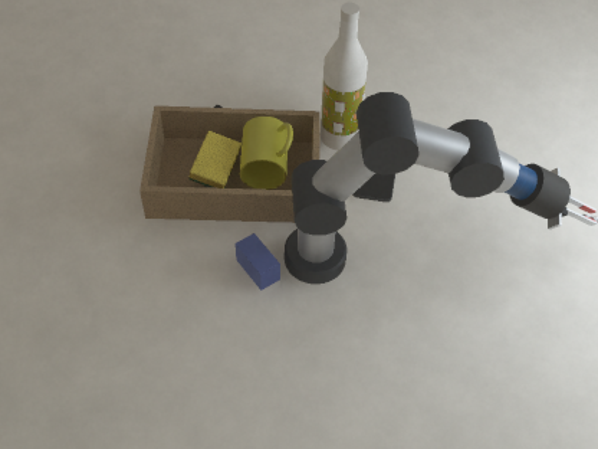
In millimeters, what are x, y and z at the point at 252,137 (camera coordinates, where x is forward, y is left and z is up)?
(1523, 82, 153)

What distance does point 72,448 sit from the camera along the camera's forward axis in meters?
1.256

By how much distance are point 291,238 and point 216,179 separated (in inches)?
7.04

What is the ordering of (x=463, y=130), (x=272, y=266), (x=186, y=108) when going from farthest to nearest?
(x=186, y=108) > (x=272, y=266) > (x=463, y=130)

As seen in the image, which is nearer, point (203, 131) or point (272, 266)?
point (272, 266)

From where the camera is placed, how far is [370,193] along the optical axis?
154.3cm

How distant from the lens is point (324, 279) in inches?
55.97

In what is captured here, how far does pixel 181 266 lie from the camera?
145.0cm

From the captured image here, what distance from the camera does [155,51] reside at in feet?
5.806

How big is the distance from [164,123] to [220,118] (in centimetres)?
10.4

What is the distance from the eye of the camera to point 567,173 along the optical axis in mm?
1592

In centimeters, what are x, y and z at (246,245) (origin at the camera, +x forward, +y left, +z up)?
(141.9, 8.6, -3.4)

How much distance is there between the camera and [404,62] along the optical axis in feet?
5.793

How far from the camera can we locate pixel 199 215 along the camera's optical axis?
1.499 m

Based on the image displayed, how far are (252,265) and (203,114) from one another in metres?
0.330

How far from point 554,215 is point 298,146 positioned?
0.505 meters
